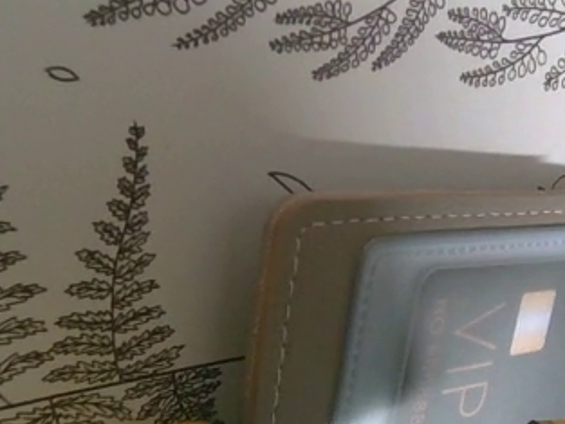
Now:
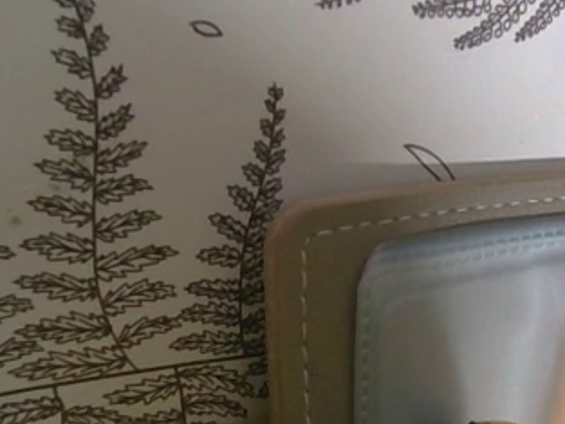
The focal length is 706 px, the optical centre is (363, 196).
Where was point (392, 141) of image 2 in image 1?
[259, 170]
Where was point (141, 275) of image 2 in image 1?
[9, 313]
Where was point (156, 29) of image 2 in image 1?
[9, 77]
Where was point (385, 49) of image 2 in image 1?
[244, 84]
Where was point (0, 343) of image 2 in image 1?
out of view
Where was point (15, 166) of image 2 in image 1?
out of view
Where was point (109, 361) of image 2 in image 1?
out of view
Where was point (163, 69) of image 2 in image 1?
[19, 115]
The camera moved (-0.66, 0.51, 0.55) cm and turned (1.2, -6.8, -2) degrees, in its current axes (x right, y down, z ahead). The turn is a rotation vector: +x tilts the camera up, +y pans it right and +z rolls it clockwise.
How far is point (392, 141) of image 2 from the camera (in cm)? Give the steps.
Match in image 1: (259, 170)
Lens distortion: small
Without the rotation = (259, 170) rotated by (-1.2, 6.8, 2) degrees = (344, 183)
Disparity in x = 344 - 392 = -48 px
Pixels from centre = 344 - 363 = -19 px
Depth = (focal length * move right - pixels from centre * move ahead) / disparity = (706 * (-0.66) - (-19) * 0.55) / (-48) = (-465.96 - (-10.45)) / (-48) = -455.51 / (-48) = 9.5 cm
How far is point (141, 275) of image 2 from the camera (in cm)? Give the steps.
Match in image 1: (9, 313)
Lens distortion: small
Without the rotation = (9, 313) rotated by (-1.2, 6.8, 2) degrees = (104, 312)
Disparity in x = 104 - 141 = -37 px
Pixels from centre = 104 - 363 = -259 px
Depth = (focal length * move right - pixels from centre * move ahead) / disparity = (706 * (-0.66) - (-259) * 0.55) / (-37) = (-465.96 - (-142.45)) / (-37) = -323.51 / (-37) = 8.7 cm
